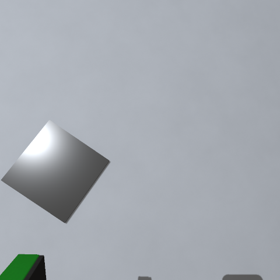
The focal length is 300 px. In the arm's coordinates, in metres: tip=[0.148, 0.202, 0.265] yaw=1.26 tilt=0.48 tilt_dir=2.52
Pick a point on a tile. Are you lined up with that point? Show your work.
Tile: pixel (55, 171)
Where the gripper would land: (136, 230)
Offset right in the picture ≈ -0.091 m
Offset up in the picture ≈ 0.062 m
Picture right, in the arm's axes = (cos(yaw), sin(yaw)) = (cos(1.26), sin(1.26)) = (0.306, 0.952)
Picture up, in the arm's axes = (-sin(yaw), cos(yaw)) = (-0.952, 0.306)
Move = offset right × picture right + offset up × picture up = -0.091 × (0.306, 0.952) + 0.062 × (-0.952, 0.306) = (-0.087, -0.068) m
New position = tip + move = (0.148, 0.202) + (-0.087, -0.068) = (0.061, 0.134) m
Length of the move = √((-0.087)² + (-0.068)²) = 0.110 m
Lined up (within 0.02 m)? 0.110 ≥ 0.02, so no
